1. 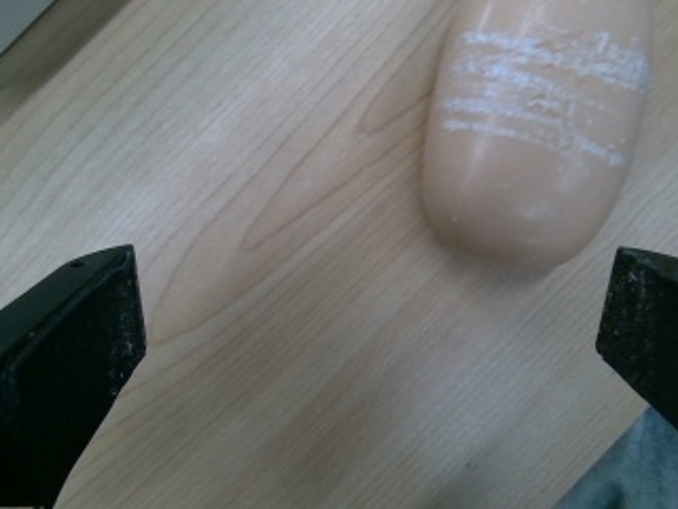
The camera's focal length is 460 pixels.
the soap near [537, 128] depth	119mm.
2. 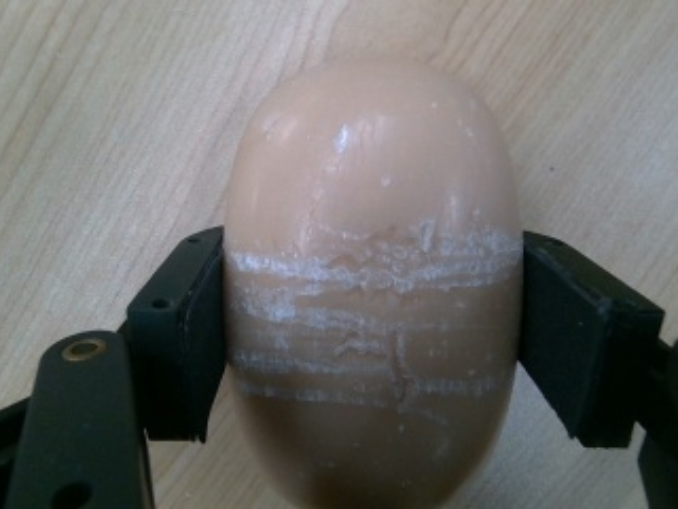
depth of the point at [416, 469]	76mm.
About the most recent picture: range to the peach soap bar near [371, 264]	70mm.
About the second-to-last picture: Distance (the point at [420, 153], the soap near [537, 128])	35mm.
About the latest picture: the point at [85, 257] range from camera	106mm.
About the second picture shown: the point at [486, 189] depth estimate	73mm.
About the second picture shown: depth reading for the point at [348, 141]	70mm.
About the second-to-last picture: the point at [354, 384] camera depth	144mm.
